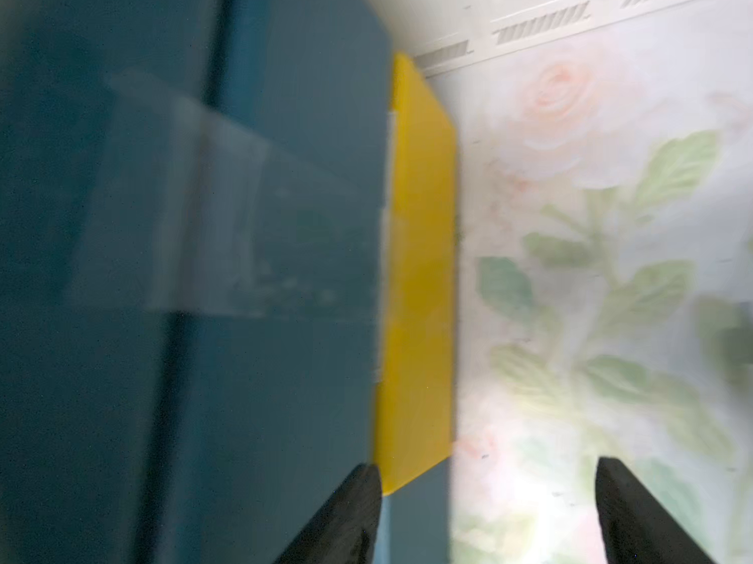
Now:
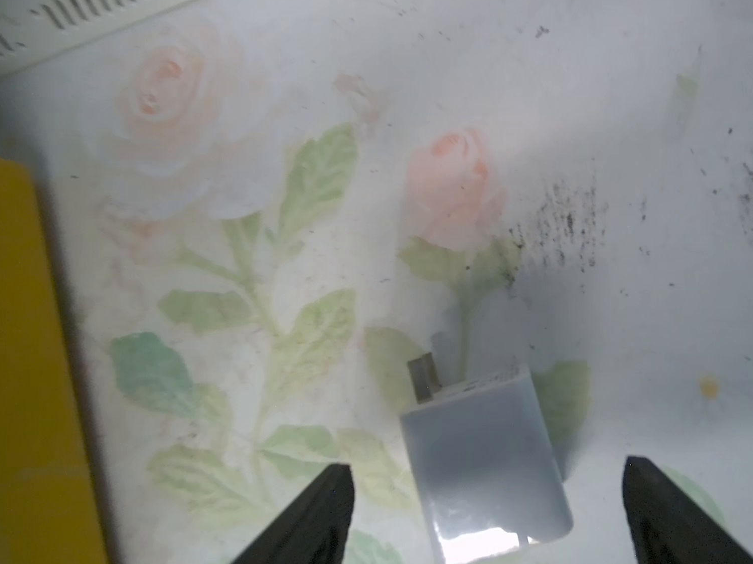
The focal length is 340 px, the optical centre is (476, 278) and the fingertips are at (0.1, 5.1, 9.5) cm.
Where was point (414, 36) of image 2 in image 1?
out of view
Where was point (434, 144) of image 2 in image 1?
out of view
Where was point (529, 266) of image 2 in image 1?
out of view
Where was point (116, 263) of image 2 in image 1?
[494, 205]
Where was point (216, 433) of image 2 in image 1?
[546, 343]
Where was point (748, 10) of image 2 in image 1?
out of view
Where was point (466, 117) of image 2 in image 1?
out of view
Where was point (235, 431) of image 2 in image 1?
[562, 346]
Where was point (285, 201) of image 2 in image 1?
[642, 183]
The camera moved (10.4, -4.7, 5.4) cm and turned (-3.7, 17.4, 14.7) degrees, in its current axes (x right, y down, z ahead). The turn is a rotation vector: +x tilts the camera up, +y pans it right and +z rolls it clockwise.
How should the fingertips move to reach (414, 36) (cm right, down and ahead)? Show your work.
Same point in image 1: out of view, so can't triangulate
Estimated depth ≈ 15.5 cm
Right of the camera ≈ -2.8 cm
Down from the camera ≈ -10.3 cm
From the fingertips = (right, down, depth) - fingertips = (-2.8, -10.3, 15.5) - (0.1, 5.1, 9.5) = (-2.9, -15.4, 6.0) cm
If I closed now, would that point be between the fingertips? no
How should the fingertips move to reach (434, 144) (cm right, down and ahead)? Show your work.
Same point in image 1: out of view, so can't triangulate
Estimated depth ≈ 15.1 cm
Right of the camera ≈ -1.9 cm
Down from the camera ≈ -5.6 cm
From the fingertips = (right, down, depth) - fingertips = (-1.9, -5.6, 15.1) - (0.1, 5.1, 9.5) = (-2.0, -10.7, 5.6) cm
If I closed now, would that point be between the fingertips? no
